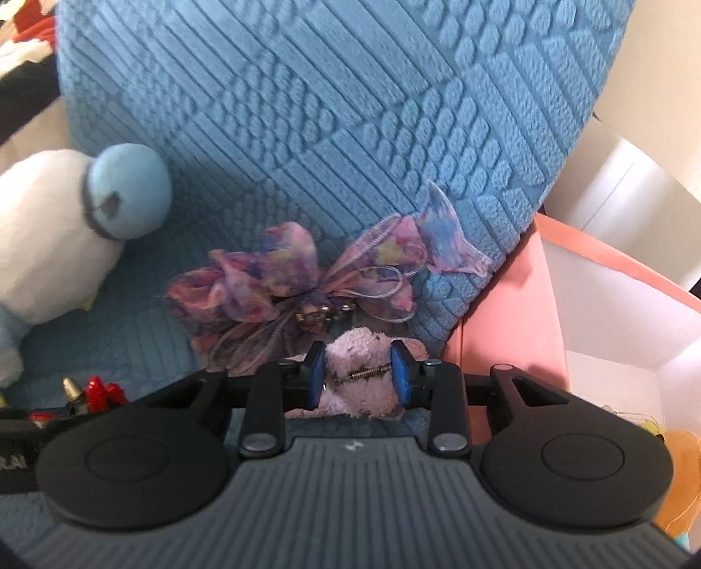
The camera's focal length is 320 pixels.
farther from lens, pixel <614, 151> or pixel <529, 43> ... pixel <614, 151>
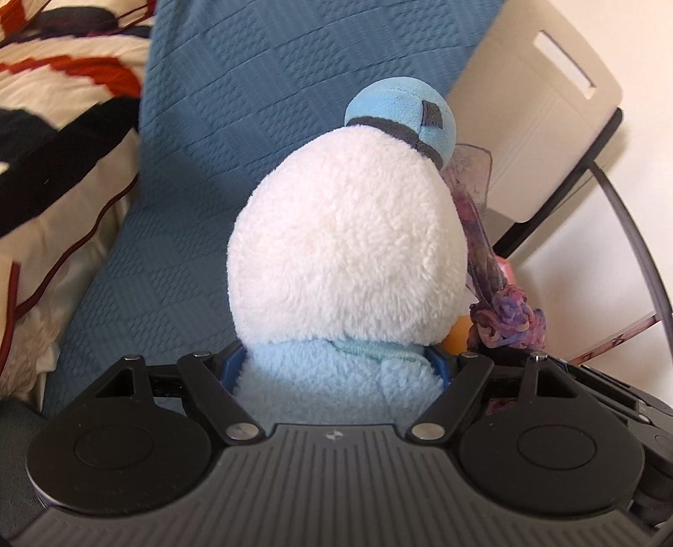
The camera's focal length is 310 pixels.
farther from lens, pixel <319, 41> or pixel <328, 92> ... pixel <328, 92>
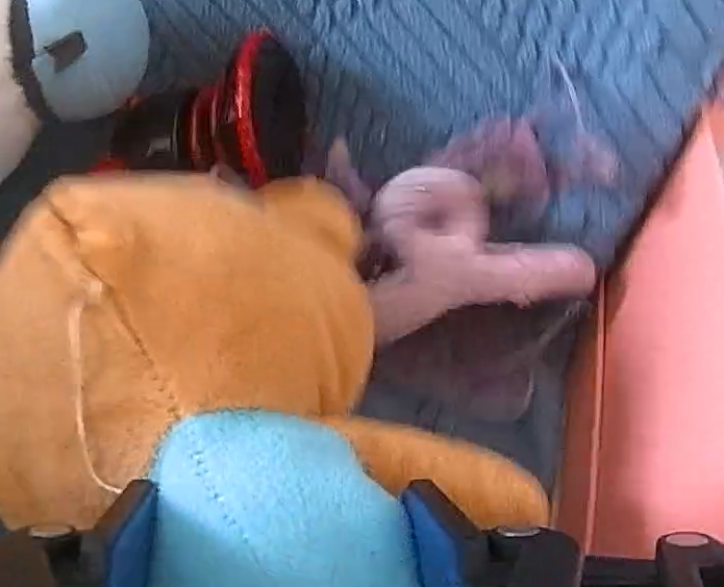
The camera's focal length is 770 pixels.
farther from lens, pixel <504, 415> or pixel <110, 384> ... pixel <504, 415>
